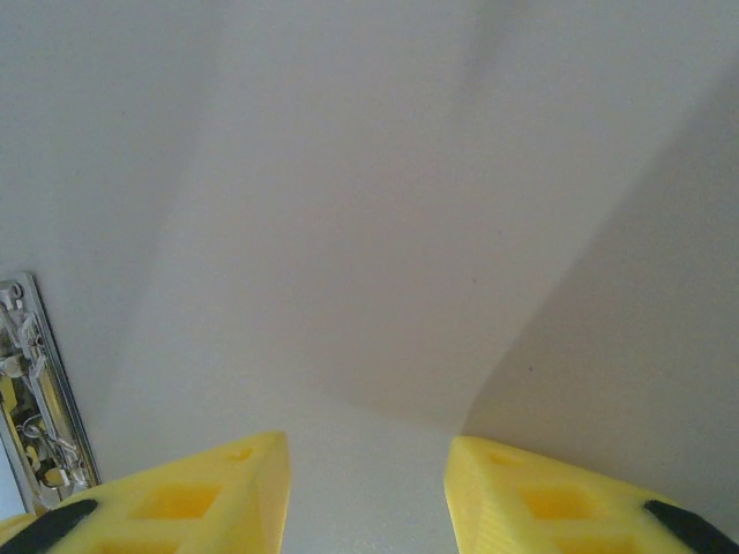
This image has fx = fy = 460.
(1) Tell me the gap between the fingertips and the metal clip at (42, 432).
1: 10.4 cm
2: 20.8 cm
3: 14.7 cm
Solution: 3
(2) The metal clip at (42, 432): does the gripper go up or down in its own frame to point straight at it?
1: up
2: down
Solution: 2
